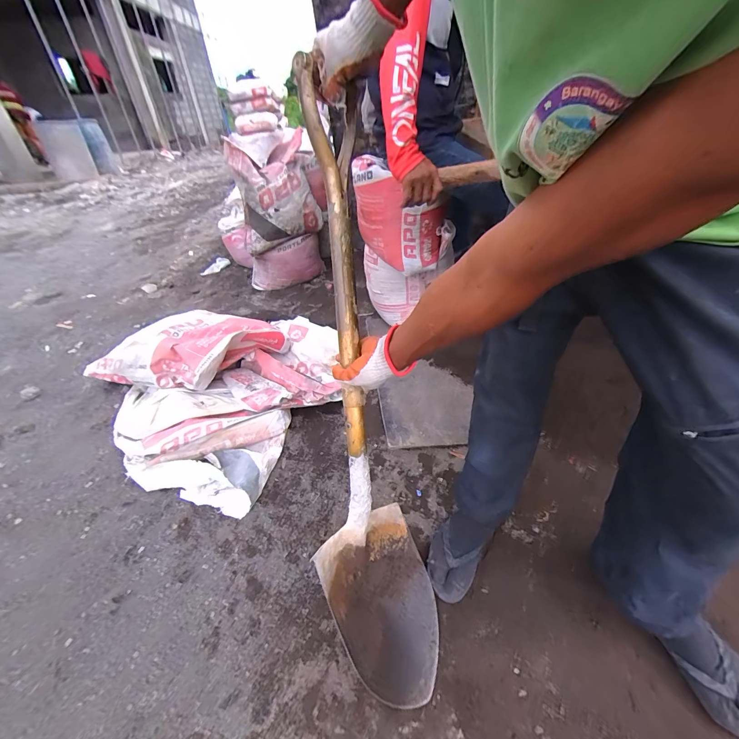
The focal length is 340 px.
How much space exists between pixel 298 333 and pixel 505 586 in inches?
38.65

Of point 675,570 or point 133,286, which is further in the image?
point 133,286

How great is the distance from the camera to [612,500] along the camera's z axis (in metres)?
0.558

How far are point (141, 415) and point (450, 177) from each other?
0.988 metres

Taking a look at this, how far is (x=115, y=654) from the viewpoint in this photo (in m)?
0.625

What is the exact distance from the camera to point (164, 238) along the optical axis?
2.286 metres

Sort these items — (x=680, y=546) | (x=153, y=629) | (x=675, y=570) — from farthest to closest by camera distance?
1. (x=153, y=629)
2. (x=675, y=570)
3. (x=680, y=546)

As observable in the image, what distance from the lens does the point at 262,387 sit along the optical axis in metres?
1.048

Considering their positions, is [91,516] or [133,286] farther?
[133,286]

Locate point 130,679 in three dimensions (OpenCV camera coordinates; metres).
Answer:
(-0.423, 0.547, 0.599)

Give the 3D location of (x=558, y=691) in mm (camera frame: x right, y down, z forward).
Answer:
(312, 531, 560)

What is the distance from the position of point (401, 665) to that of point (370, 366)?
0.507 m

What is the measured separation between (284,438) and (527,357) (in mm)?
693

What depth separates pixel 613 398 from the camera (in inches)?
36.22

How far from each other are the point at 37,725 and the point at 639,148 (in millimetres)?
1034

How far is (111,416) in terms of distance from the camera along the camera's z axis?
1.098m

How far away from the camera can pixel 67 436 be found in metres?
1.025

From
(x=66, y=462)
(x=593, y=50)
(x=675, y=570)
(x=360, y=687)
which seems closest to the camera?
(x=593, y=50)

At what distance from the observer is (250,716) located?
21.85 inches

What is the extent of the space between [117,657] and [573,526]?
3.116 feet

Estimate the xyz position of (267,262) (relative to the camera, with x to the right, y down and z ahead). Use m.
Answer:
(-0.482, -0.506, 1.609)

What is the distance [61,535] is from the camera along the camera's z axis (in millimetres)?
788

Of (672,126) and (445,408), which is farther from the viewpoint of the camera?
(445,408)
